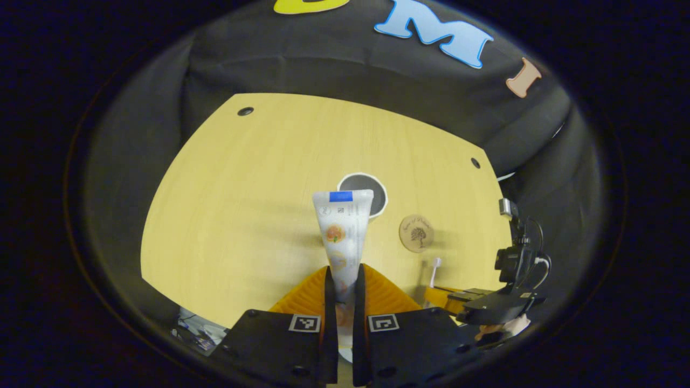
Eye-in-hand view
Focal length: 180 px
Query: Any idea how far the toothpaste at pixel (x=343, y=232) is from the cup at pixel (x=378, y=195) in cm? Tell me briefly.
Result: It comes to 20.8 cm.
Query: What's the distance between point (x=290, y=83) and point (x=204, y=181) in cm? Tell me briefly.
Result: Looks like 52.3 cm.
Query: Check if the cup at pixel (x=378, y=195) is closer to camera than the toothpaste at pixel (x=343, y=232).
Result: No
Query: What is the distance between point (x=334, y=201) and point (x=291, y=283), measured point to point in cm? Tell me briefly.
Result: Close to 27.0 cm.
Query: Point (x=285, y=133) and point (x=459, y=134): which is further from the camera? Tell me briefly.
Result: Point (x=459, y=134), I'd say.
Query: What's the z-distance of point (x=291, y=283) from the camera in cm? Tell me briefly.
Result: About 27.6 cm.
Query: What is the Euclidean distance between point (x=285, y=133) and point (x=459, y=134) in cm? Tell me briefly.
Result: Best guess: 73.9 cm.
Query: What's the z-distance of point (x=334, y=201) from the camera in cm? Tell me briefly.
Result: The depth is 10.7 cm.
